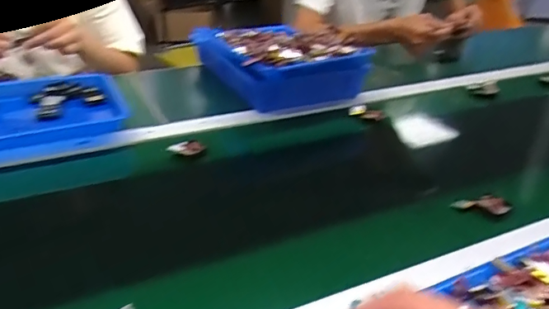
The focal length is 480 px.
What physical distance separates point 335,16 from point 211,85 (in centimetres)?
41.7

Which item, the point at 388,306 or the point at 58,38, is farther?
the point at 58,38

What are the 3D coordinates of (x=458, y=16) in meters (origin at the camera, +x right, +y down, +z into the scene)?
(0.450, -0.337, 1.165)

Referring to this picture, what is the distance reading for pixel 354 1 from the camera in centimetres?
124.4

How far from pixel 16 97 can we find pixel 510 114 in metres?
1.21

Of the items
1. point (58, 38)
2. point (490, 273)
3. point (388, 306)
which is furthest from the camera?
point (58, 38)

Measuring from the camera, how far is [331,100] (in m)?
0.81

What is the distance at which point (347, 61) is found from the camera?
2.508 ft

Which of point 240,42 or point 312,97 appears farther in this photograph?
point 240,42

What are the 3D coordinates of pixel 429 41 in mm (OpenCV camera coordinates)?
(358, -261, 1104)

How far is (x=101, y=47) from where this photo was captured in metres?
0.98

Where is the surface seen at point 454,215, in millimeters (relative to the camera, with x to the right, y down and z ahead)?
(222, 75, 588)

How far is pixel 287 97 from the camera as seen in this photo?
2.599 feet

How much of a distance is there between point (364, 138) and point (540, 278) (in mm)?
456

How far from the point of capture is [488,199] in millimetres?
603

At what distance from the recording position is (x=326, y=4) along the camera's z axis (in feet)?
4.11

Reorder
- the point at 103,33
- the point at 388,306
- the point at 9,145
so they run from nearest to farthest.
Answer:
the point at 388,306 → the point at 9,145 → the point at 103,33

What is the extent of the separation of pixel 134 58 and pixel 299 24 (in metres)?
0.41

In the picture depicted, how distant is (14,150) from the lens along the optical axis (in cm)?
69.0

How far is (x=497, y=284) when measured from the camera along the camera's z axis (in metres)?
0.45

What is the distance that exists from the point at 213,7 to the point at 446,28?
1.90 meters

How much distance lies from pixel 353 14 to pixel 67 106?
788 millimetres

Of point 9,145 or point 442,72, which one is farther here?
point 442,72
